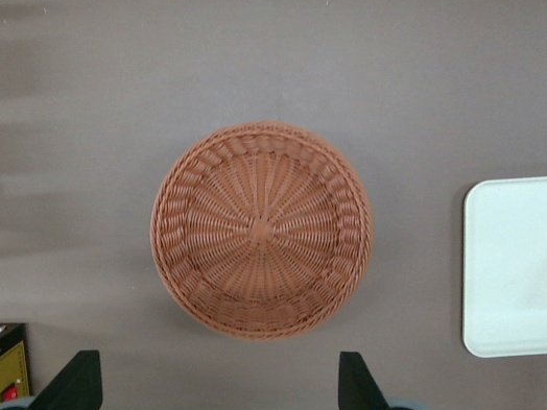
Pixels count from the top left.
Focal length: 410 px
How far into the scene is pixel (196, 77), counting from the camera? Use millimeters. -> 565 mm
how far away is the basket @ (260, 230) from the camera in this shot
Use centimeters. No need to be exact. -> 57 cm
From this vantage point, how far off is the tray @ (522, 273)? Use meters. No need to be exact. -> 0.61 m
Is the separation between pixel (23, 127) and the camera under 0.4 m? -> no
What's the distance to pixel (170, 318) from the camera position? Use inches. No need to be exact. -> 23 in
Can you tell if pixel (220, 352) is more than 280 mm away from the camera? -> yes
